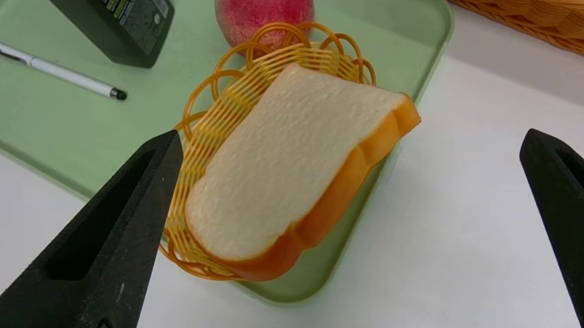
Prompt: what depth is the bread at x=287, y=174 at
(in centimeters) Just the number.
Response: 24.8

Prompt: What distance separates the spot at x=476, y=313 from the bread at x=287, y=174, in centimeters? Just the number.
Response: 15.6

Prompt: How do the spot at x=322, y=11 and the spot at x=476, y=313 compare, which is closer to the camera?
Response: spot at x=476, y=313

